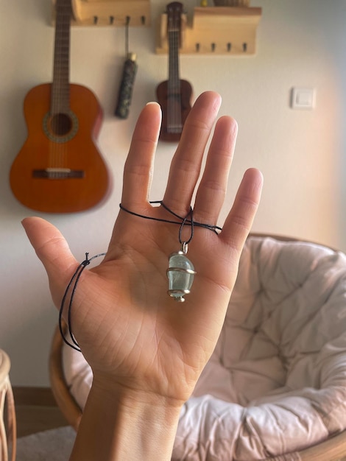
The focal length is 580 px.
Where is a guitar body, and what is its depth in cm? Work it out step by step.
Position in the image: (59, 154)
Opposite edges: (58, 211), (70, 85)
Apparent size = sqrt((70 - 58)^2 + (211 - 85)^2) = 127 px
Real size ≈ 47.8 cm
Distance = focal length * real size / apparent size = 580 * 47.8 / 127 = 218.3 cm
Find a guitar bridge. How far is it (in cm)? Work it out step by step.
Position in the image: (58, 173)
Opposite edges: (32, 173), (83, 174)
Apparent size = sqrt((83 - 32)^2 + (174 - 173)^2) = 51 px
Real size ≈ 19.1 cm
Distance = focal length * real size / apparent size = 580 * 19.1 / 51 = 217.2 cm
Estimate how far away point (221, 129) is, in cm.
116.7
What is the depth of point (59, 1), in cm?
217.2
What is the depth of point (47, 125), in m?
2.172
